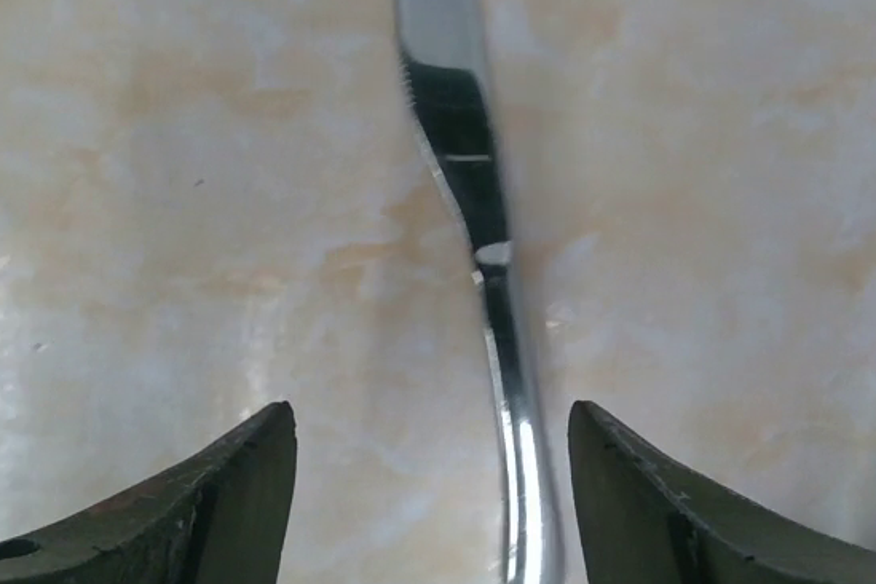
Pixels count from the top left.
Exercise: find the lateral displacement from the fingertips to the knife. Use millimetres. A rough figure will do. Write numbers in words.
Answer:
right by two millimetres
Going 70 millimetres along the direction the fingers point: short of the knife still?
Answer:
yes
